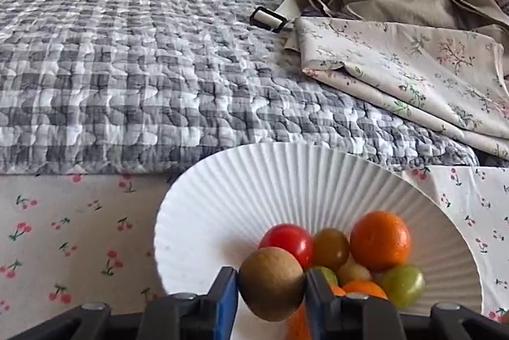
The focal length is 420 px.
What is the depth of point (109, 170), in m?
0.311
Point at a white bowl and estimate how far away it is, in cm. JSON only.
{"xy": [220, 208], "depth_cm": 28.2}
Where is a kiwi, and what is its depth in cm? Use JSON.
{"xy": [272, 289], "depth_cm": 13.7}
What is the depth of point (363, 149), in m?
0.385
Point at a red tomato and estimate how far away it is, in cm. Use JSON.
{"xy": [282, 231], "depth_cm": 26.0}
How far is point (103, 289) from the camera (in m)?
0.238
